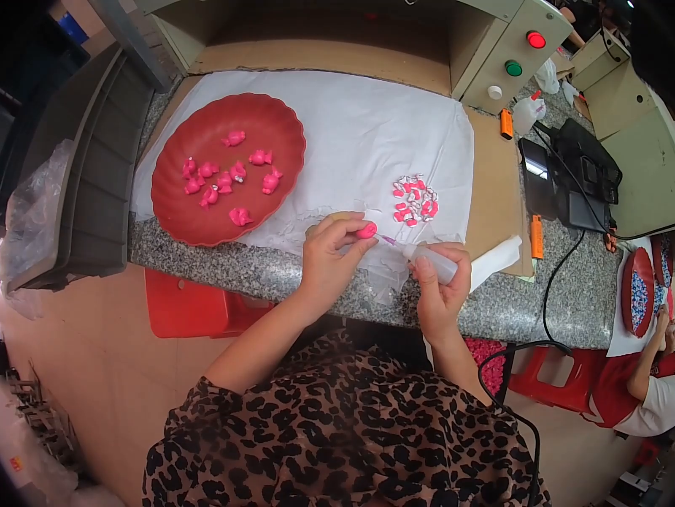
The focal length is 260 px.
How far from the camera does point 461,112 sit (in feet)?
1.237

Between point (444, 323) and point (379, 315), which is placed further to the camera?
point (379, 315)

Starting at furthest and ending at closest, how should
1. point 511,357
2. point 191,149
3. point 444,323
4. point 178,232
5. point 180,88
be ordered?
1. point 511,357
2. point 180,88
3. point 191,149
4. point 178,232
5. point 444,323

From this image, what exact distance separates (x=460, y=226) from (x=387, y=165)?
13.8 cm

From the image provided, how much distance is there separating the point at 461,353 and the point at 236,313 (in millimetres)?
559

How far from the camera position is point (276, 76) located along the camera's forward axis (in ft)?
1.286

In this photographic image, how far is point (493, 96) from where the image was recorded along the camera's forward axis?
1.095ft

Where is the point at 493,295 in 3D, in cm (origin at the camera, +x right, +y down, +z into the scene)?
(24.5, 6.1, 34.9)

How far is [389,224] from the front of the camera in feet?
1.146

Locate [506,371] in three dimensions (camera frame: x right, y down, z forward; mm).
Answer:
(802, 543, 940)

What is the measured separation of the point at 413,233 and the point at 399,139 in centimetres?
15.2

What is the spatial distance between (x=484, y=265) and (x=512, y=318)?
0.108 m

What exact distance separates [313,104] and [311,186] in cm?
15.3

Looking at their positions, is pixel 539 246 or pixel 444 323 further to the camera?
pixel 539 246

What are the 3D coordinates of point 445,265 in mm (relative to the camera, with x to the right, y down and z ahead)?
(114, 12, 258)

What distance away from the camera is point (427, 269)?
0.853ft

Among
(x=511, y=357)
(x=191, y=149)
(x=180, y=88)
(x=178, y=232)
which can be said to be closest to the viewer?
(x=178, y=232)

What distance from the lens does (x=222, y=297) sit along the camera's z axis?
60.5 centimetres

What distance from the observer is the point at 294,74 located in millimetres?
391

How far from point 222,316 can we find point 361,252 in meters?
0.463

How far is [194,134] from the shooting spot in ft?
1.202

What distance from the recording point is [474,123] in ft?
1.250

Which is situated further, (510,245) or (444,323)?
(510,245)
